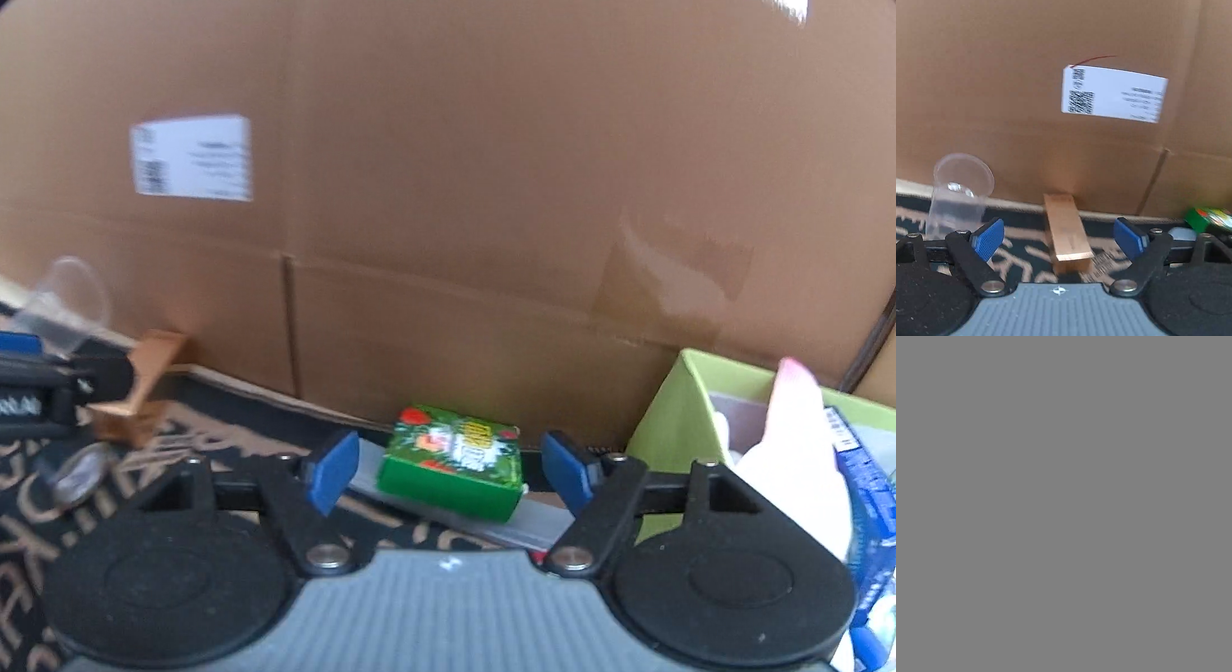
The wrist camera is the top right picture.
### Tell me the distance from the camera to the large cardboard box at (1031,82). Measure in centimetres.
16.6 centimetres

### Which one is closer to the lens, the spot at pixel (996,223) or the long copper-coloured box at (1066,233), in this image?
the spot at pixel (996,223)

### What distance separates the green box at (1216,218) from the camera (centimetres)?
21.3 centimetres

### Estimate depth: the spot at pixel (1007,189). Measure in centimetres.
23.4 centimetres

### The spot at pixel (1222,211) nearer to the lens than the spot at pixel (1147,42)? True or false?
false

